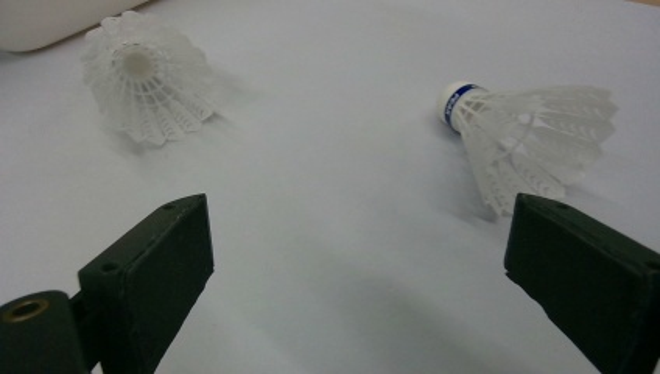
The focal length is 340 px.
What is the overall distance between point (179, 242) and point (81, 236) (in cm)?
12.4

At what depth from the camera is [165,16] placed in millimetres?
308

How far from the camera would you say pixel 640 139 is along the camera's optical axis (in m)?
0.185

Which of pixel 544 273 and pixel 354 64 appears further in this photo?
pixel 354 64

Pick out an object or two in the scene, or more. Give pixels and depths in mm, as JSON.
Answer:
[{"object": "bin", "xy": [47, 19], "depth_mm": 265}]

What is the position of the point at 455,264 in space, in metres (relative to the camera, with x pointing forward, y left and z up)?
(0.147, -0.055, -0.034)

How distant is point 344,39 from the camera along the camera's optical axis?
0.877 ft

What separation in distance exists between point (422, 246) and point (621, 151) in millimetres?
127

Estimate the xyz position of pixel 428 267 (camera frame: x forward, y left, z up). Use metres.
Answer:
(0.147, -0.043, -0.035)

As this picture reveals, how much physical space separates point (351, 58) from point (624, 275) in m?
0.222

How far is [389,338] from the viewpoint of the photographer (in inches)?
5.09

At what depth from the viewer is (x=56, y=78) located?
0.253 metres

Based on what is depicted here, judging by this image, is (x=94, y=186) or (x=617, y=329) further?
(x=94, y=186)

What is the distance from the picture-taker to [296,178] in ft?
0.596

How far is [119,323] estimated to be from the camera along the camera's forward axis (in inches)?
2.37

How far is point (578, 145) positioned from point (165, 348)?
0.610 ft

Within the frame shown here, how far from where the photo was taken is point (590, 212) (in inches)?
6.24

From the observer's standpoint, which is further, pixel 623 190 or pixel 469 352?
pixel 623 190
